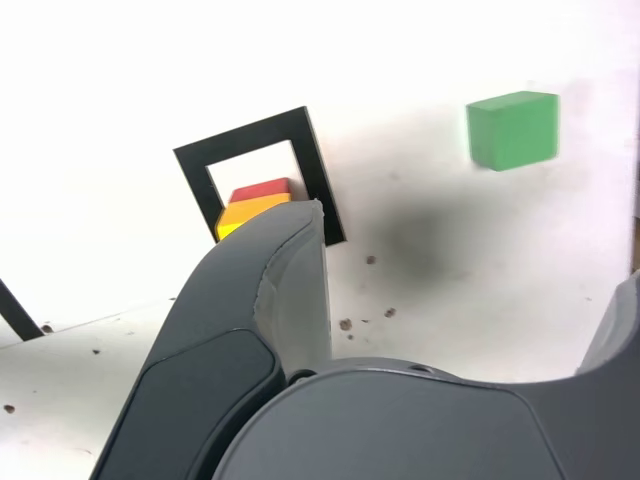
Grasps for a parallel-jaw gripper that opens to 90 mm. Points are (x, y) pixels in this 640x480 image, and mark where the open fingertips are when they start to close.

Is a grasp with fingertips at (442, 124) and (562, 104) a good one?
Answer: Yes

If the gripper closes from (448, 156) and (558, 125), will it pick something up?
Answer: Yes

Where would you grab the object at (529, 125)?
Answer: [[481, 81], [520, 171]]

